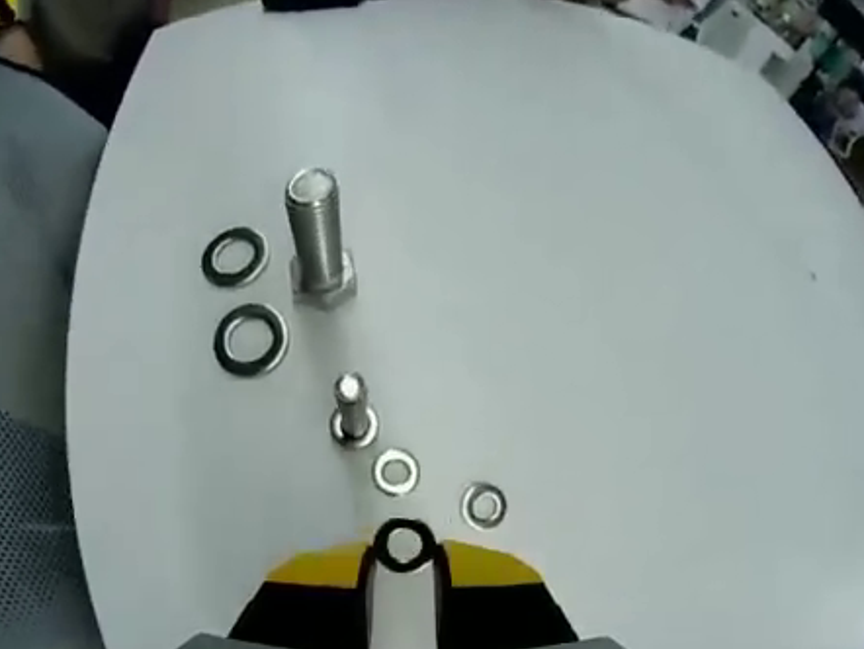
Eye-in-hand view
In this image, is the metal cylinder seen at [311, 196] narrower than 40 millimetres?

Yes.

